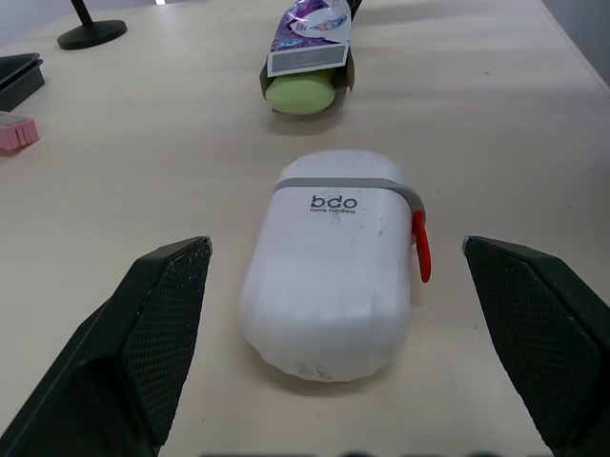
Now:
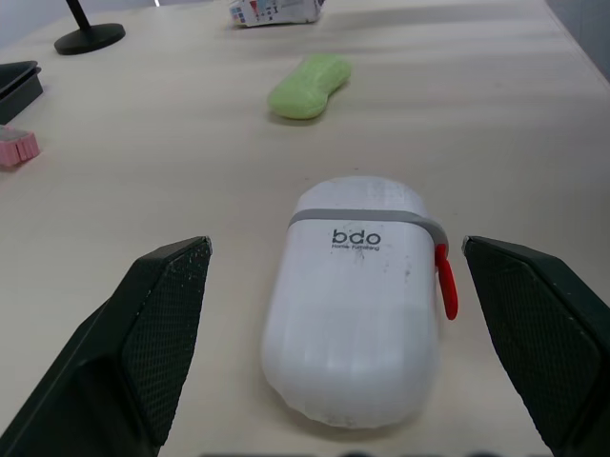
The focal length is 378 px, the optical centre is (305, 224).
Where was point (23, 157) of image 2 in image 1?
[22, 142]
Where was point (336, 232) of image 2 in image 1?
[315, 198]
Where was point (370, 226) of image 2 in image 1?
[347, 192]
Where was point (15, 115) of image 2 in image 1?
[17, 105]
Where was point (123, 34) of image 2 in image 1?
[125, 30]
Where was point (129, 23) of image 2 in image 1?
[130, 20]
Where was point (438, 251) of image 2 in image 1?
[416, 219]
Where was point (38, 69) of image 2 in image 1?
[40, 61]
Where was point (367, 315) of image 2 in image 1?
[340, 271]
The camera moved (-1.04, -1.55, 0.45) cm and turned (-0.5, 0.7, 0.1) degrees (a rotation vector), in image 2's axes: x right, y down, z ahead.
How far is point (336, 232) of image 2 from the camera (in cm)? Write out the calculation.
Same point in image 1: (315, 198)
Lens distortion: small
With the camera's turn undone = (315, 198) rotated by (0.5, -0.7, -0.1) degrees = (310, 195)
Shift in y = 195 − 232 = -37 px
Pixels from centre = 195 − 224 = -29 px
Depth = (focal length × move down − pixels from centre × move ahead) / shift = (378 × (-1.55) − (-29) × 0.45) / (-37) = (-585.9 − (-13.05)) / (-37) = -572.85 / (-37) = 15.5 cm
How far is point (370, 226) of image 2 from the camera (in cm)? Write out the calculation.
Same point in image 1: (347, 192)
Lens distortion: small
With the camera's turn undone = (347, 192) rotated by (0.5, -0.7, -0.1) degrees = (342, 189)
Shift in y = 189 − 226 = -37 px
Pixels from centre = 189 − 224 = -35 px
Depth = (focal length × move down − pixels from centre × move ahead) / shift = (378 × (-1.55) − (-35) × 0.45) / (-37) = (-585.9 − (-15.75)) / (-37) = -570.15 / (-37) = 15.4 cm
